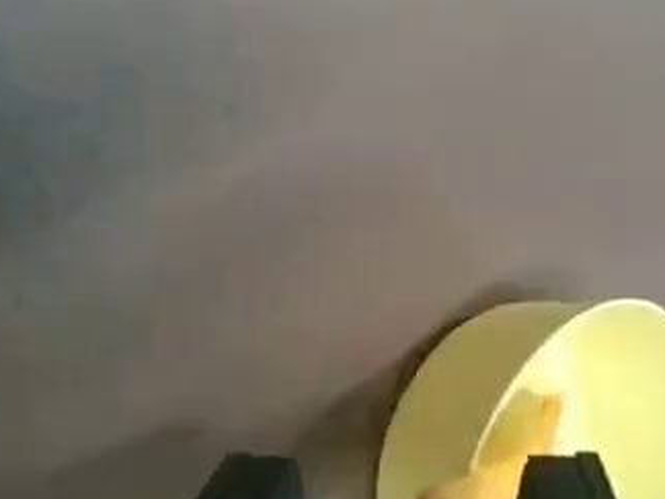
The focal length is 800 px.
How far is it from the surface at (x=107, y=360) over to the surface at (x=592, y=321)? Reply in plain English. My estimate is 5.7 in.
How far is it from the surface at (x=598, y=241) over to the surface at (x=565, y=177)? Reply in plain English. My estimate is 1.3 in.
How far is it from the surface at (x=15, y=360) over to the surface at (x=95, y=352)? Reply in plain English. My estimate is 0.6 in.
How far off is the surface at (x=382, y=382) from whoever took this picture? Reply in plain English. 9.1 in, roughly.
